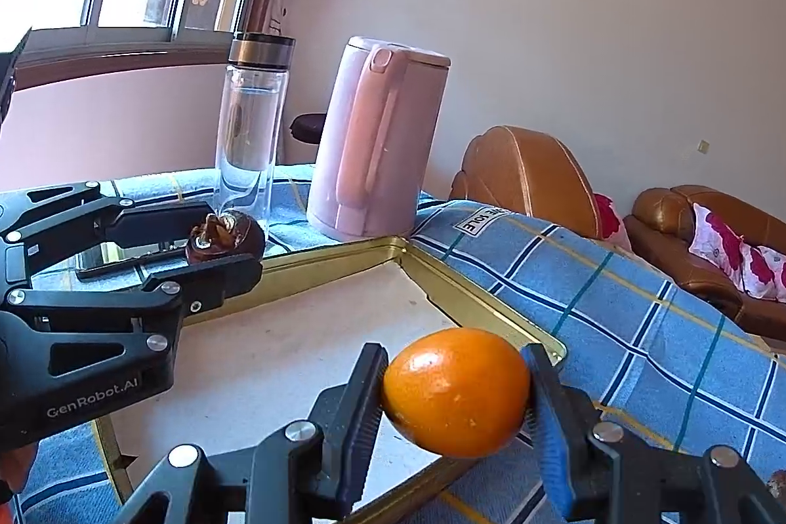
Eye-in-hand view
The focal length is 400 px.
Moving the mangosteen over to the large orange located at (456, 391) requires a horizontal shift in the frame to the right.
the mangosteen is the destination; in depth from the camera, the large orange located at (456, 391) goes farther
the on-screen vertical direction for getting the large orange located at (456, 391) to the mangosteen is up
